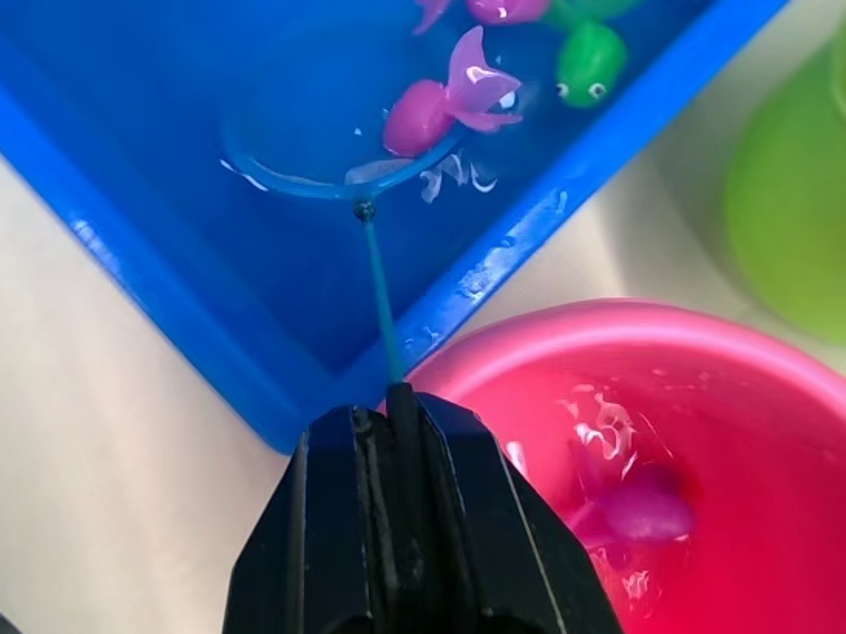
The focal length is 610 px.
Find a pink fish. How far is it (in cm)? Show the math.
Location: (453, 101)
Endpoints: (386, 149), (499, 71)
Apparent size = sqrt((499 - 386)^2 + (149 - 71)^2) = 137 px
Real size: about 3.8 cm
Depth = focal length * real size / apparent size = 610 * 3.8 / 137 = 16.9 cm
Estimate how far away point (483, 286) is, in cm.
13.9
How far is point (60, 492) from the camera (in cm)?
20.3
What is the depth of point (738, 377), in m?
0.12
